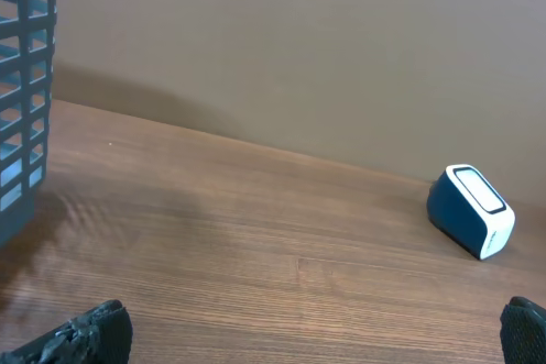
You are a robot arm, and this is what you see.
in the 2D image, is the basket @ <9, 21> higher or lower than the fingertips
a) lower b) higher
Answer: b
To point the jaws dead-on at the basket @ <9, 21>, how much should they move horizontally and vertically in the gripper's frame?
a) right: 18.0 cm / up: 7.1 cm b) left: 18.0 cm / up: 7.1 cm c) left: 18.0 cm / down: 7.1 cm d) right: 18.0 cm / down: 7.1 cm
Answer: b
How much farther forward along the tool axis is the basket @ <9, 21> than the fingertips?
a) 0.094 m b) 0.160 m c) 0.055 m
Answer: b
